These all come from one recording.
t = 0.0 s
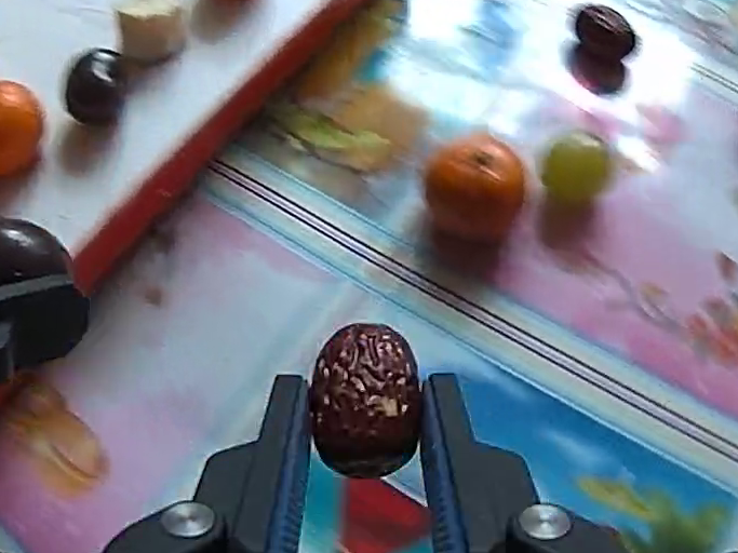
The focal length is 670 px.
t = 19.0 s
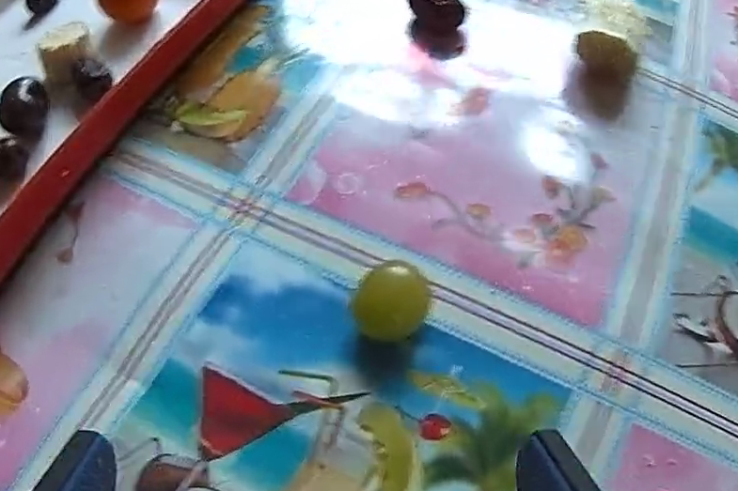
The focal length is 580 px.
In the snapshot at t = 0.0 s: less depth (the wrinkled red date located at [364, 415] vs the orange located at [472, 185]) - the wrinkled red date
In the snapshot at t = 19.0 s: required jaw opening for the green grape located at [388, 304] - 0.9 inches
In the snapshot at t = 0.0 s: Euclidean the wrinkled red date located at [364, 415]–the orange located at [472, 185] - 3.9 inches
